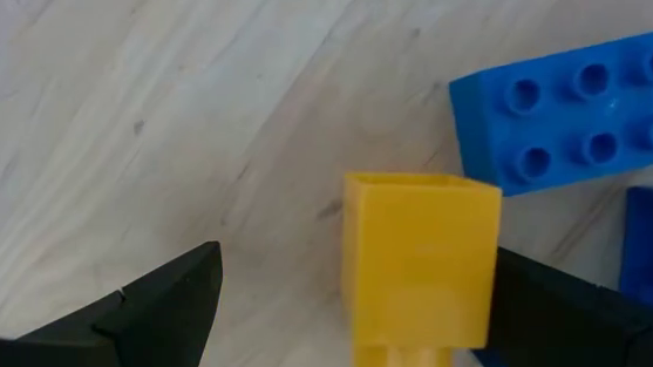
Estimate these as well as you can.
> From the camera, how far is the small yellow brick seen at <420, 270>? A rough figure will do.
0.08 m
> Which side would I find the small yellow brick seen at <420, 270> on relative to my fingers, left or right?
Right
